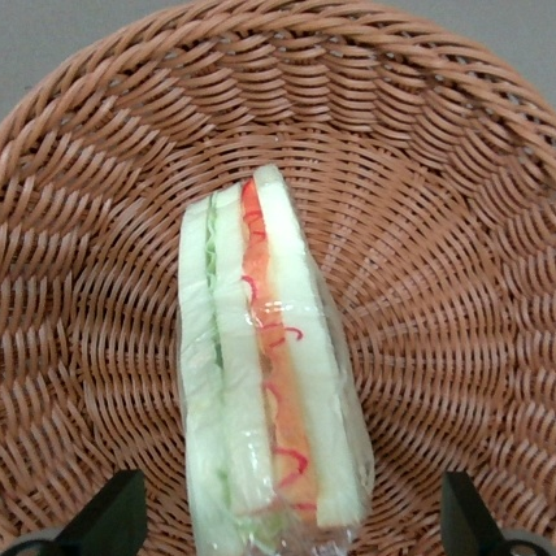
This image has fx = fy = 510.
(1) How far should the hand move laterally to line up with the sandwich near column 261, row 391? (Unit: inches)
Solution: left: 0.4
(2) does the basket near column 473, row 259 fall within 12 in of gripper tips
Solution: Yes.
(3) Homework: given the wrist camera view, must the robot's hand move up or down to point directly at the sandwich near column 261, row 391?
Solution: up
